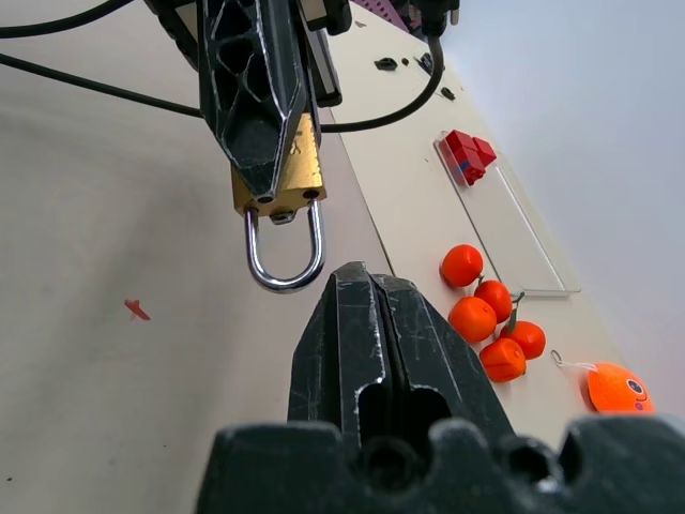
What's the range from the camera to the point at <18, 457>, in cm? -> around 17.0 cm
What's the range from the camera to the point at <17, 79>, in cm? -> around 25.1 cm
What's the range from the camera to the point at <268, 411>, in cm? -> around 24.2 cm
What's the range from the camera to the point at <30, 467>, in cm? -> around 17.0 cm
What's the range from the camera to the point at <61, 324>, in cm? -> around 20.3 cm
What's the range from the camera to the point at <35, 321>, in cm? -> around 19.7 cm
